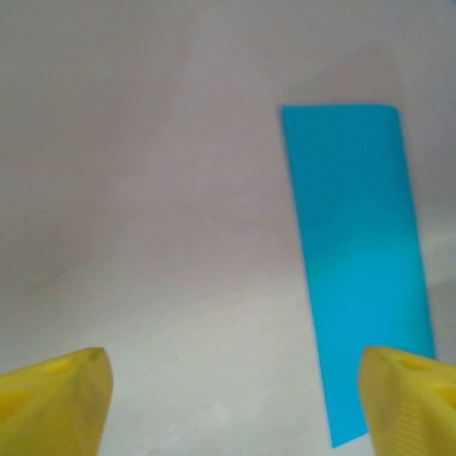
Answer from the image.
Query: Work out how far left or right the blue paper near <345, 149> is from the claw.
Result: 71 millimeters to the right.
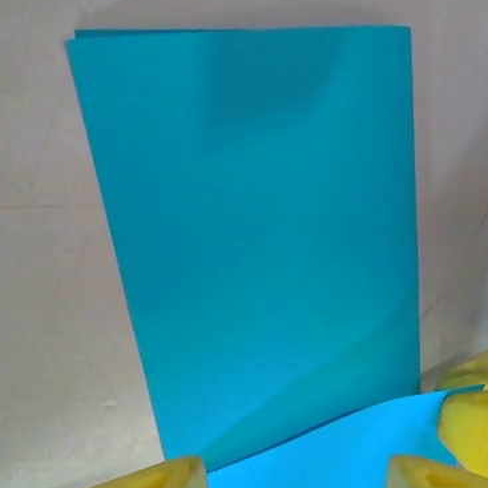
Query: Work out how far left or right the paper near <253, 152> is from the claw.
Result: 10 millimeters to the left.
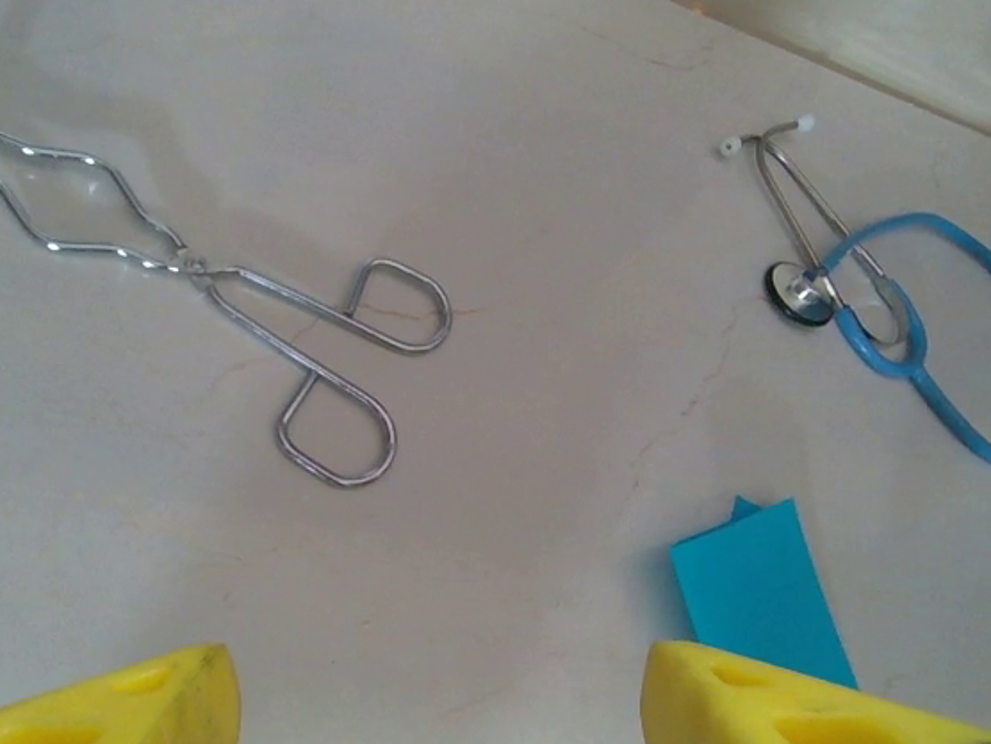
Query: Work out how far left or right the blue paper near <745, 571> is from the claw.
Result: 139 millimeters to the right.
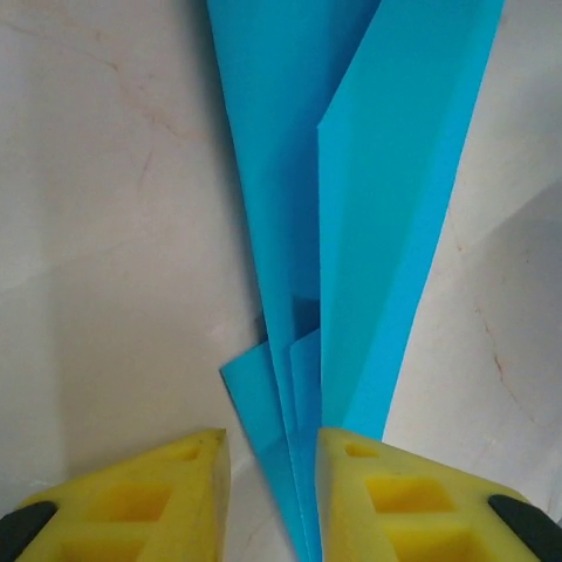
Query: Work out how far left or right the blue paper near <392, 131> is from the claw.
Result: 23 millimeters to the right.
